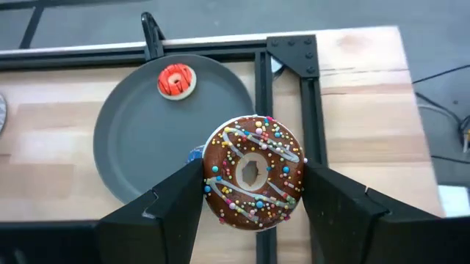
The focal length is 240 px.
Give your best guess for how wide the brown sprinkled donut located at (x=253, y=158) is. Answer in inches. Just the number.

1.6

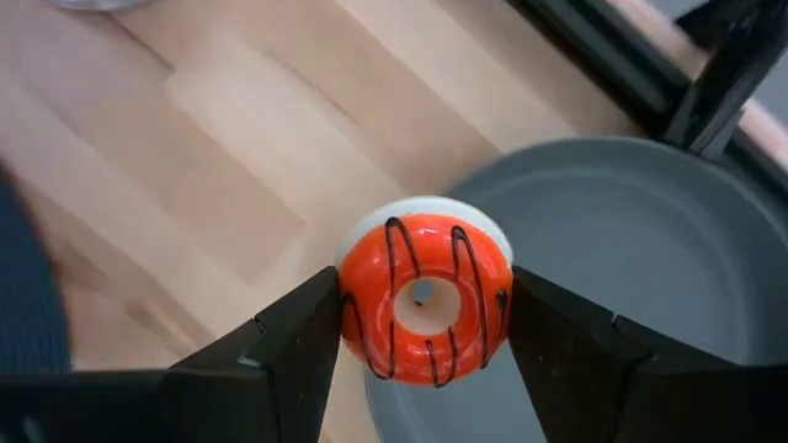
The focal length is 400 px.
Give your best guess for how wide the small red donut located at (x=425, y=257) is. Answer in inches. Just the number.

1.6

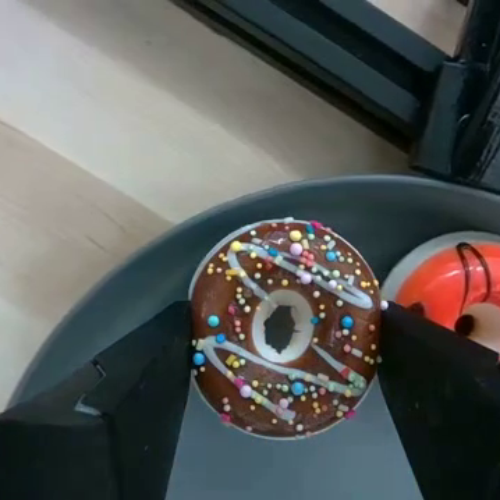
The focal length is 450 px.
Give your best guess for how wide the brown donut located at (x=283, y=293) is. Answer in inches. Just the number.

1.6

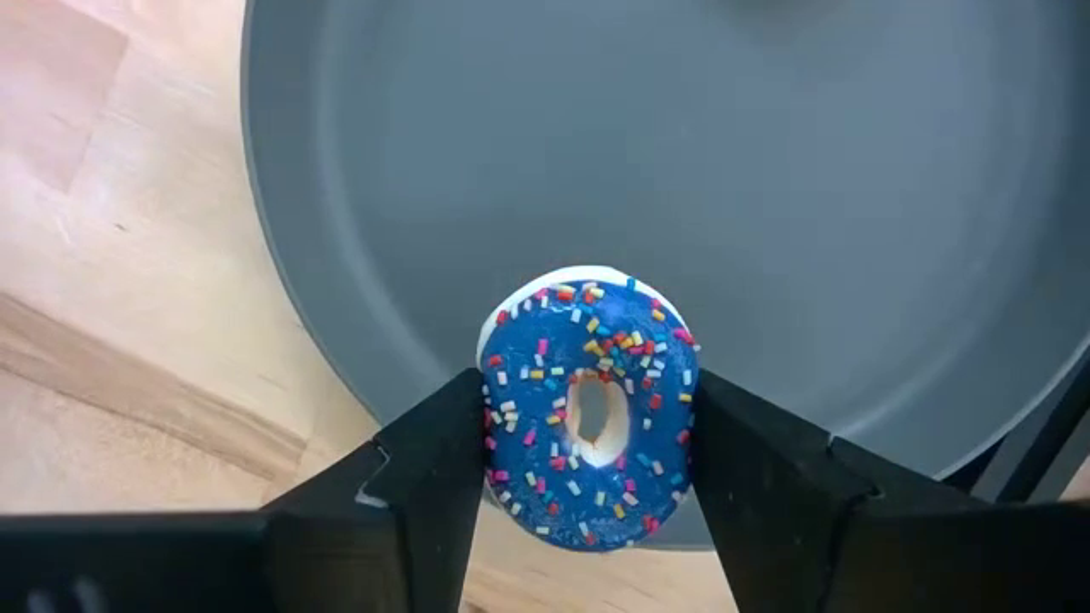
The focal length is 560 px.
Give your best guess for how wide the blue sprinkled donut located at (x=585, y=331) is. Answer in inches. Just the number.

1.4

